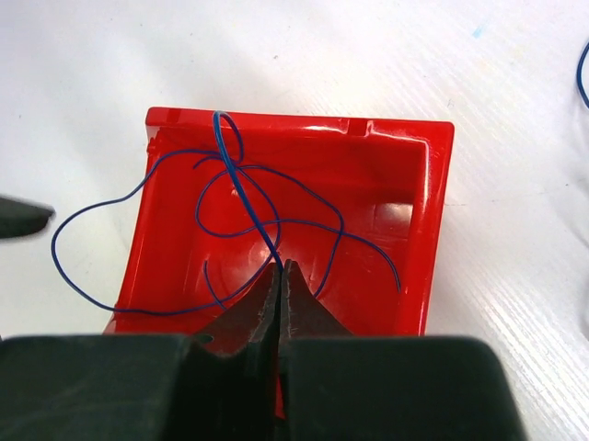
Operator: Estimate depth: the surface at (126, 276). Answer in cm. Return JSON.
Robot: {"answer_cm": 21.7}
Operator: Please compute the straight-line distance between the surface at (528, 374) and the surface at (500, 237). Answer in cm. Return JSON.
Robot: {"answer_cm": 6.9}
Operator: Depth reading at the surface at (500, 237) (cm)? Return JSON.
Robot: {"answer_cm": 19.0}
